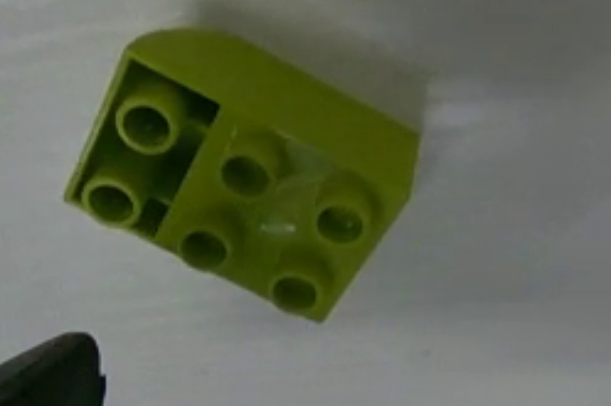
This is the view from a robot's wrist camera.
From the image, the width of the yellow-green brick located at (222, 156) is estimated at 0.047 m.
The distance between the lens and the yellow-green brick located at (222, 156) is 0.146 m.
